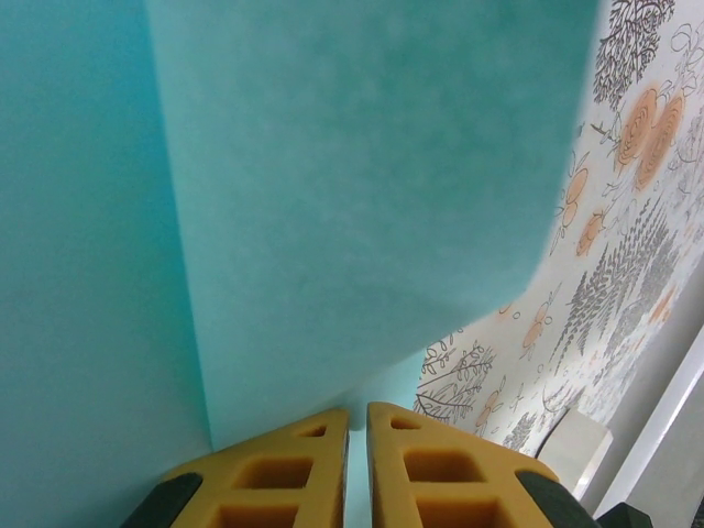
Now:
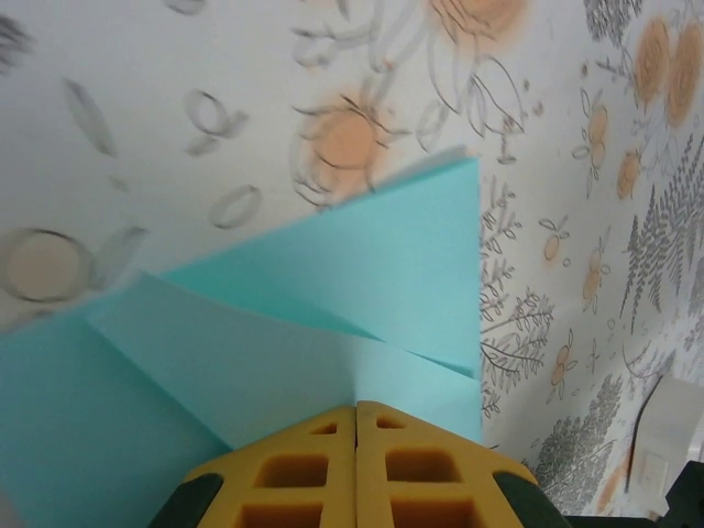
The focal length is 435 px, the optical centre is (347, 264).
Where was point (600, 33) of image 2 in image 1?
[602, 95]
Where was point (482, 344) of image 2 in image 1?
[420, 396]
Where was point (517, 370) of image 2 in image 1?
[447, 416]
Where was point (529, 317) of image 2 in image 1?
[470, 367]
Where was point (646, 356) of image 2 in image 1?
[561, 394]
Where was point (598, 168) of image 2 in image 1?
[567, 227]
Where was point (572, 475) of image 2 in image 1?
hidden
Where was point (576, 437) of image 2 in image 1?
hidden
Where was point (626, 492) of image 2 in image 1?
hidden
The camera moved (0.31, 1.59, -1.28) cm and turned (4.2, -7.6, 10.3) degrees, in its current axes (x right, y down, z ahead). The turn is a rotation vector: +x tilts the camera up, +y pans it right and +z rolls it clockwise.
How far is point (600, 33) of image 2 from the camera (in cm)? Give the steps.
Match in image 1: (602, 95)
Lens distortion: small
Corrected for the turn = (602, 95) rotated by (-4.2, 7.6, -10.3) degrees = (642, 68)
Parallax in x = 642 - 600 = 42 px
Pixels from centre = 642 - 347 = 295 px
Depth = (focal length · move right - pixels from centre · move ahead) / parallax = (435 · 0.31 - 295 · (-1.28)) / 42 = (134.85 - (-377.6)) / 42 = 512.45 / 42 = 12.2 cm
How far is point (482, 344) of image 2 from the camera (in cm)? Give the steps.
Match in image 1: (420, 396)
Lens distortion: small
Corrected for the turn = (420, 396) rotated by (-4.2, 7.6, -10.3) degrees = (511, 415)
Parallax in y = 415 - 344 = 71 px
Pixels from centre = 415 - 264 = 151 px
Depth = (focal length · move down - pixels from centre · move ahead) / parallax = (435 · 1.59 - 151 · (-1.28)) / 71 = (691.65 - (-193.28)) / 71 = 884.93 / 71 = 12.5 cm
